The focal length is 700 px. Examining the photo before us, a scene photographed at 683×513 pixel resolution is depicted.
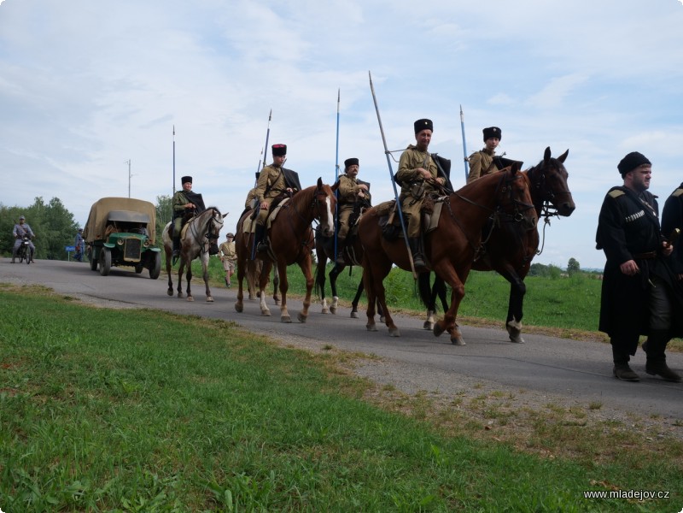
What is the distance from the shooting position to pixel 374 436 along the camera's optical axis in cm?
486

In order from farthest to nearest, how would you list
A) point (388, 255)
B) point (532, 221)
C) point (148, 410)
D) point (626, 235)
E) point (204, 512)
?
point (388, 255) → point (532, 221) → point (626, 235) → point (148, 410) → point (204, 512)

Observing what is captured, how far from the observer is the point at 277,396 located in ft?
19.6

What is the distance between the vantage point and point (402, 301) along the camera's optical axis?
2295 cm

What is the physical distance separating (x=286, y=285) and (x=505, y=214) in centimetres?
510

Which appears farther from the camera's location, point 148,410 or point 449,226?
point 449,226

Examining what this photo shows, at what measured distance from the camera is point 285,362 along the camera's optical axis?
8.20 meters

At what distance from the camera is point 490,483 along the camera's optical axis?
4109 millimetres

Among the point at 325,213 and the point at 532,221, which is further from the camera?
the point at 325,213

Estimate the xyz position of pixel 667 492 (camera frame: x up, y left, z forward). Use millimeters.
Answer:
(-1359, -1875, 4031)

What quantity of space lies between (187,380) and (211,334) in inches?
158

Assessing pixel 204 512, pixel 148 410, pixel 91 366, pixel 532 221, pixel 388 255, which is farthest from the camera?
pixel 388 255

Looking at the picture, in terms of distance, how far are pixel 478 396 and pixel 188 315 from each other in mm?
7688

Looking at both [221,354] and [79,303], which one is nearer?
[221,354]

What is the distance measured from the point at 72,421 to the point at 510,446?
9.96 feet

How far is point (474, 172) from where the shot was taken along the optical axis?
42.8ft

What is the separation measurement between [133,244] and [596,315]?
16.7 metres

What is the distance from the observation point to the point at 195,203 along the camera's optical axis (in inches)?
798

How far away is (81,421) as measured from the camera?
4.65m

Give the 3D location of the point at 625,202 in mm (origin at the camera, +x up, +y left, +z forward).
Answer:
(634, -3322, 8195)

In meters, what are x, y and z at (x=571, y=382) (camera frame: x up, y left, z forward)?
(-1.43, -2.61, 7.93)

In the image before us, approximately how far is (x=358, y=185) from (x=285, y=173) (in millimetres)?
1649

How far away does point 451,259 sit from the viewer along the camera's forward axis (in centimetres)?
1112
